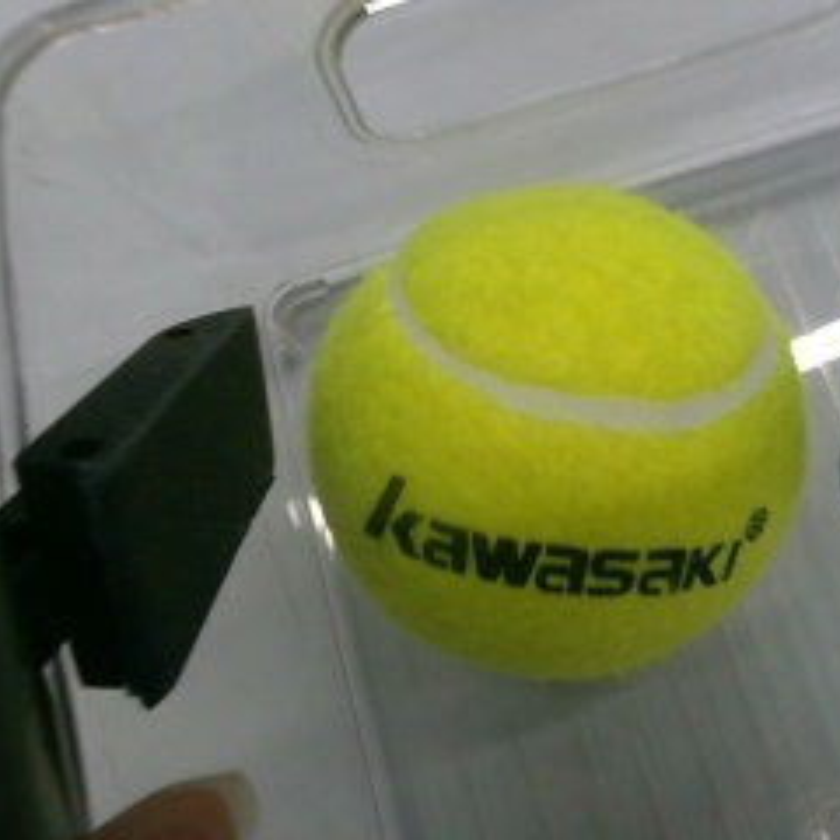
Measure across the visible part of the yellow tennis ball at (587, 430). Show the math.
Real size ≈ 6.0 cm
Endpoints: (309, 430), (803, 430)
Apparent size = 803 - 309 = 494 px
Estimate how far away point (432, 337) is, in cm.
8.5
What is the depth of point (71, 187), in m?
0.168
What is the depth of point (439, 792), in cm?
13.2
